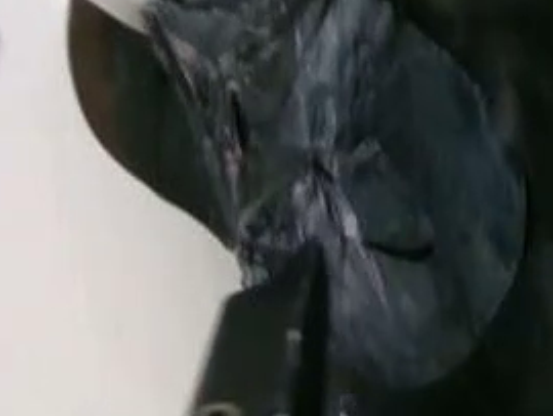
distance camera to pixel 246,156 = 11.4 centimeters.
camera-to-pixel 128,296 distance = 22.1 centimeters.
pixel 197,70 z distance from camera = 11.5 centimeters.
pixel 318,70 range from camera = 10.8 centimeters.
